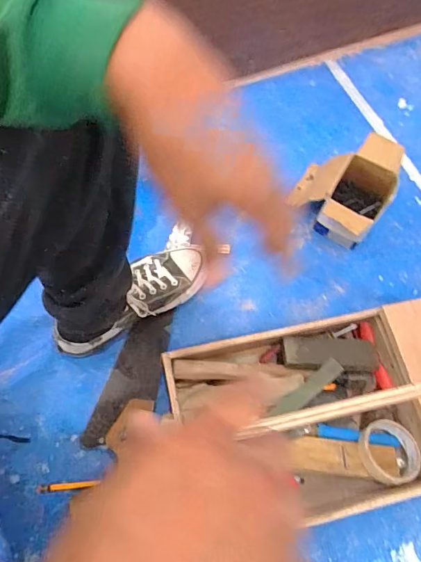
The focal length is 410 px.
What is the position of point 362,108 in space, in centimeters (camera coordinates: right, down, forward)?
(32.7, -37.0, 88.3)

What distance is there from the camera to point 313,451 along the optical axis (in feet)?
1.96

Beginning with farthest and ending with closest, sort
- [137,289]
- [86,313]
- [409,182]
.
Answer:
1. [409,182]
2. [137,289]
3. [86,313]

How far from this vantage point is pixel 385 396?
1.599 feet

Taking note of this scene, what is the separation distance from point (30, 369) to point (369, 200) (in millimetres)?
682

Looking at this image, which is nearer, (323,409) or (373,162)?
(323,409)

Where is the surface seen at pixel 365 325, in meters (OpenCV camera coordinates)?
(0.253, 0.073, 0.667)

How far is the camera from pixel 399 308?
636 millimetres

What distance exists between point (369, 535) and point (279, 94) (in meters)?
0.84

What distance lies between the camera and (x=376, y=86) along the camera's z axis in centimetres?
92.1

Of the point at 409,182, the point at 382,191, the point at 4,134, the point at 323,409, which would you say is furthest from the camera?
the point at 409,182

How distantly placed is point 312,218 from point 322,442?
402mm

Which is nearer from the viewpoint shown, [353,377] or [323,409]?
[323,409]

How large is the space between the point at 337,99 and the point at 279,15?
0.21 metres

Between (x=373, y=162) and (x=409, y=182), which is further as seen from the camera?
(x=409, y=182)

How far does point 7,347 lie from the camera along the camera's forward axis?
69.4 centimetres

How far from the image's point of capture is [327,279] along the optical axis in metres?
0.76

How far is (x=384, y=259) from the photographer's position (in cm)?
77.5

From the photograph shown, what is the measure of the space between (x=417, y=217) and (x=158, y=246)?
0.51 metres

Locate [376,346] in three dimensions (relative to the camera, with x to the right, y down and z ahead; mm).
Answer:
(261, 103, 646)

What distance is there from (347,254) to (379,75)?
0.47m

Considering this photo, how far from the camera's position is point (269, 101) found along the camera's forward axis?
892mm

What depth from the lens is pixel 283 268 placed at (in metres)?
0.77
